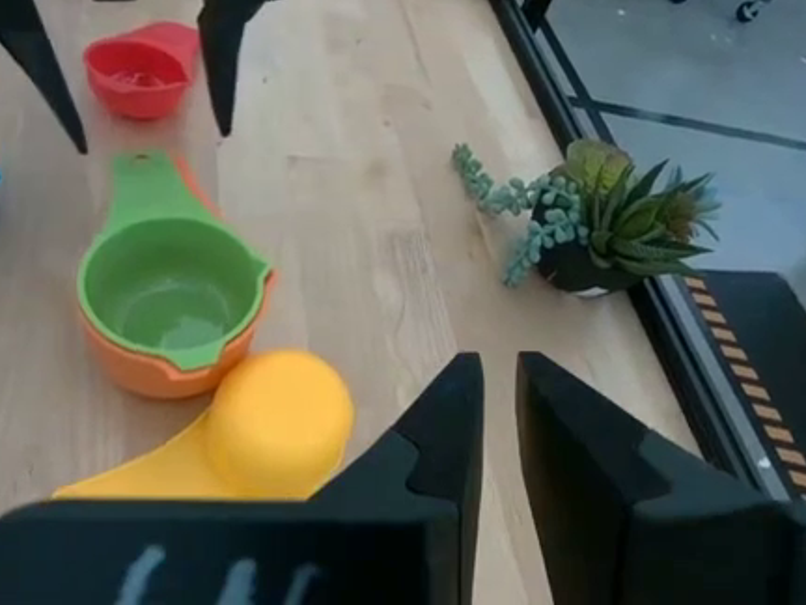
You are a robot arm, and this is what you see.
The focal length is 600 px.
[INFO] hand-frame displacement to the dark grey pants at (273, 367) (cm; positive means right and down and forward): not in frame
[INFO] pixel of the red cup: (142, 70)
